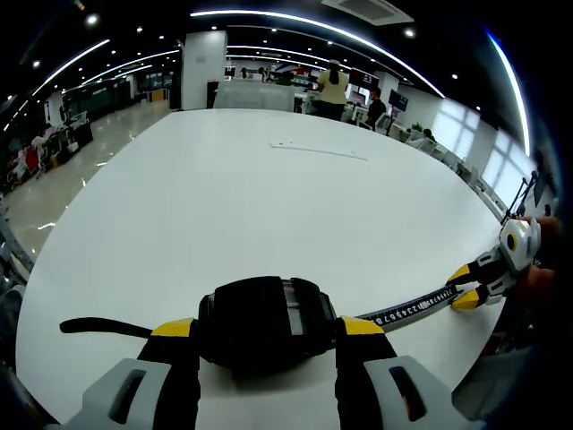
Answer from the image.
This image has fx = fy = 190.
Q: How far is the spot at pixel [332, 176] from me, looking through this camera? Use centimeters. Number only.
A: 37.7
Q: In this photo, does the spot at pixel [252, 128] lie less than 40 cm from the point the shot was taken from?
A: no
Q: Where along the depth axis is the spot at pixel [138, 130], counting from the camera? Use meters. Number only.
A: 2.437
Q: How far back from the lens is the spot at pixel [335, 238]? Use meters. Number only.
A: 0.245
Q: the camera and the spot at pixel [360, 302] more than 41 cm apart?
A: no
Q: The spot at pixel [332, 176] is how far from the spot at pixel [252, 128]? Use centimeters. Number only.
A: 34.5
